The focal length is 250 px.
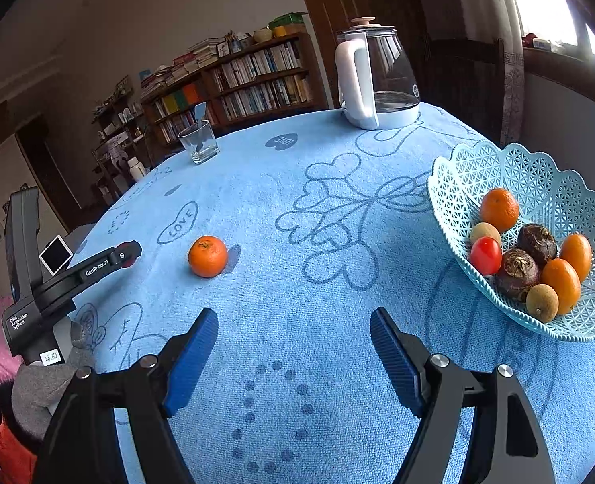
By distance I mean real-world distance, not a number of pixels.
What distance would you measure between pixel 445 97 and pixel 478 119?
1.010 feet

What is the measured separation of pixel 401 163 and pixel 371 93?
0.472 ft

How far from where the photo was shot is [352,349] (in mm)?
144

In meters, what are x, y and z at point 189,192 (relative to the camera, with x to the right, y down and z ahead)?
(-0.175, -0.080, 0.367)

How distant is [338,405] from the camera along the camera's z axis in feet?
0.393

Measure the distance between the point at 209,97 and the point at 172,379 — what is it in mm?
2093

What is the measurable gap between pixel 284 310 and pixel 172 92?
232.5cm

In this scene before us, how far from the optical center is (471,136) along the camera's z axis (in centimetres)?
29.3

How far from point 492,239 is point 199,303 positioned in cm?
24.2

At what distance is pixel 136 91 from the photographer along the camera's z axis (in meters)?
1.836

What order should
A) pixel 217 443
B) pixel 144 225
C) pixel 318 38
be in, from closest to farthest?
1. pixel 217 443
2. pixel 144 225
3. pixel 318 38

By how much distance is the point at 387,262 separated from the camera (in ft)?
0.606

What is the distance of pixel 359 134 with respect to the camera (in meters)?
0.370

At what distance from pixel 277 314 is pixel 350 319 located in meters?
0.054

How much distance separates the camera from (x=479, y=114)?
75.6 centimetres

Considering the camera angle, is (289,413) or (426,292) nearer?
(289,413)

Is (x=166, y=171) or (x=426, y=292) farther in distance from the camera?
(x=166, y=171)

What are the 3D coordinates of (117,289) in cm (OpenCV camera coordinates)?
(-22.6, 5.9, 24.7)

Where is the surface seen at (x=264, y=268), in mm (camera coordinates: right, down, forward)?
(-29, 23, 215)

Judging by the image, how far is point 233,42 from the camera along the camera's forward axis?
4.285ft

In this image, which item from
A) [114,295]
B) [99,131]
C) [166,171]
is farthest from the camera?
[99,131]

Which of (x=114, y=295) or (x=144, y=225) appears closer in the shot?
(x=114, y=295)

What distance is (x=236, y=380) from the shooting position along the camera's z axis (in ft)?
0.476
